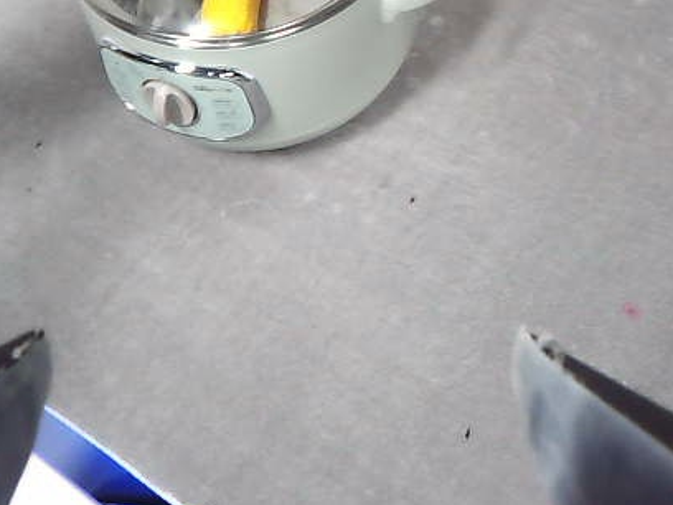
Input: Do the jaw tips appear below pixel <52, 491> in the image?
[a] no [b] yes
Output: a
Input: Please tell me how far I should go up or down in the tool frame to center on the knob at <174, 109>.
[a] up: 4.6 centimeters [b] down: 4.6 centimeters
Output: b
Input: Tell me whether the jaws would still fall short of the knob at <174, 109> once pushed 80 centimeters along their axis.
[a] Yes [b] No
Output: b
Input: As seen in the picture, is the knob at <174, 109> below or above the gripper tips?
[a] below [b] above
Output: b
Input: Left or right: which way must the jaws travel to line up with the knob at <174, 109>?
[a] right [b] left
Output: b
